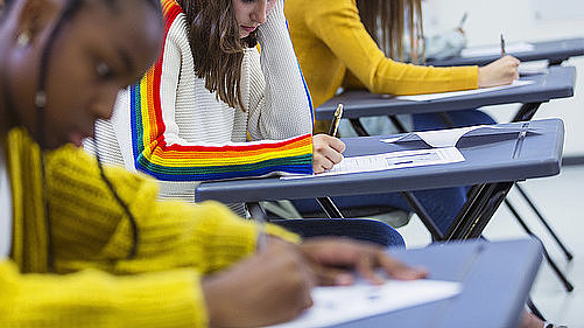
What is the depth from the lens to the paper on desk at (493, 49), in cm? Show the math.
Edge pixels: (460, 53), (534, 45)
Real size across the view ≈ 29.6 cm
Size in pixels = √((534 − 460)² + (53 − 45)²) = 74 px
Focal length ≈ 930 px
Distance = focal length × real size / size in pixels = 930 × 29.6 / 74 = 372.0 cm
